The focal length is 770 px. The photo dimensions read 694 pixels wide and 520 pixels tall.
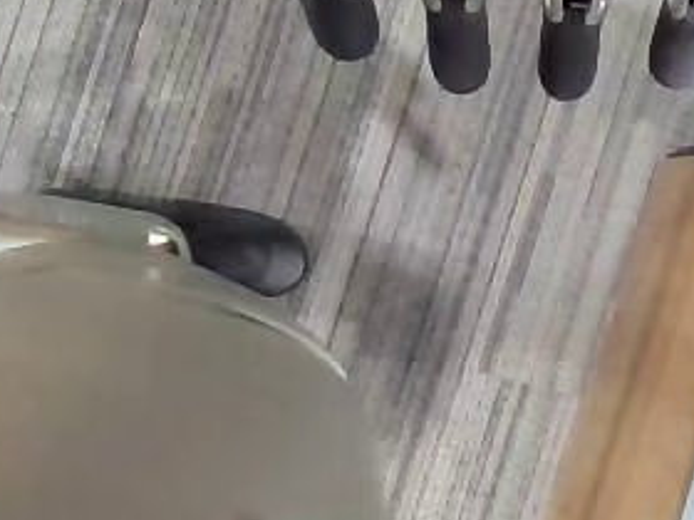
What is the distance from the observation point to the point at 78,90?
58.6 centimetres

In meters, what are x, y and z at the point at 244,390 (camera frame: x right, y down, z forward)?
(-0.026, 0.036, 0.220)

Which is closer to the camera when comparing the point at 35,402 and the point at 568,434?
the point at 35,402

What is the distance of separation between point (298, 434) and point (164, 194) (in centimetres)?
39.9

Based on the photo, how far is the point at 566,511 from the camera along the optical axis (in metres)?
0.651

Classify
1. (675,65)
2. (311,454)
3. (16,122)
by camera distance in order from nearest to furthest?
(675,65)
(311,454)
(16,122)

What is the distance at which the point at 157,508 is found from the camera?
165 millimetres

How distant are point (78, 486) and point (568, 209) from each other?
0.528 metres

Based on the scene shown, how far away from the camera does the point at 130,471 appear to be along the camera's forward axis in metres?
0.169

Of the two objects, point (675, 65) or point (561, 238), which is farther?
point (561, 238)

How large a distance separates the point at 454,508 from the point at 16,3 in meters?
0.480

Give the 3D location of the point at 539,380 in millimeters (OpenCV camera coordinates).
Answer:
(161, 103, 636)

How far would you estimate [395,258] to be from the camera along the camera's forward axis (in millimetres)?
613

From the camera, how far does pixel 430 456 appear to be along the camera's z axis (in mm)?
628

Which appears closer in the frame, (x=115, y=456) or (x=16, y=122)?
(x=115, y=456)

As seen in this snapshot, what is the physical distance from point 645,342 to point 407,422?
0.212 meters

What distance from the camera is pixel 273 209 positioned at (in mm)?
601

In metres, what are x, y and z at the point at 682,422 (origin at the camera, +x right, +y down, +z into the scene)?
(0.250, 0.124, 0.541)

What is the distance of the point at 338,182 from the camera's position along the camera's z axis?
23.81 inches

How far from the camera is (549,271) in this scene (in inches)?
24.77

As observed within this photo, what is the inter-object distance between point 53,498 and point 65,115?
18.58 inches

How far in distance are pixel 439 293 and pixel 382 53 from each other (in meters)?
0.189

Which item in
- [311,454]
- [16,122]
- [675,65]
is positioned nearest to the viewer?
[675,65]
